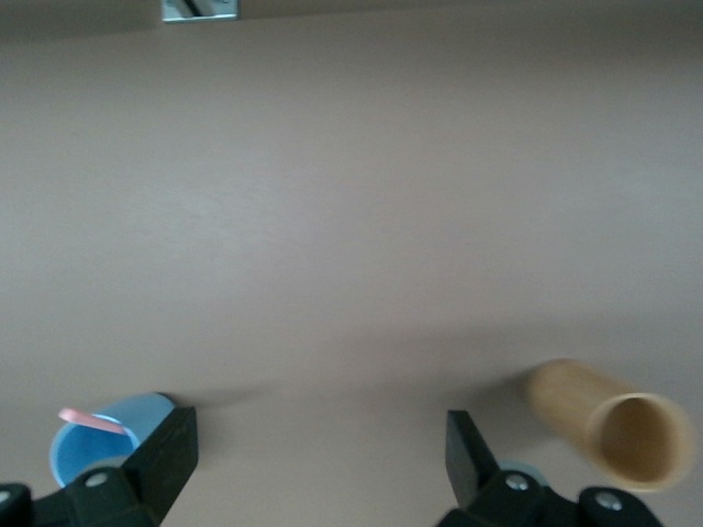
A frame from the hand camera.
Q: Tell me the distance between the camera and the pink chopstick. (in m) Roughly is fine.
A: About 0.36m.
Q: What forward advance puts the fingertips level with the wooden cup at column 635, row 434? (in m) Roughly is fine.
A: It's 0.22m.
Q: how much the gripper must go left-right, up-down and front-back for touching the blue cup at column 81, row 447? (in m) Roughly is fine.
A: Go 0.25m to the left, 0.14m down and 0.23m forward.
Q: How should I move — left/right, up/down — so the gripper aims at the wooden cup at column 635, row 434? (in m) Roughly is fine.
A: 0.28m to the right and 0.13m down should do it.
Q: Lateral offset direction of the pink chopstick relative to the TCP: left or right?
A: Easy: left.
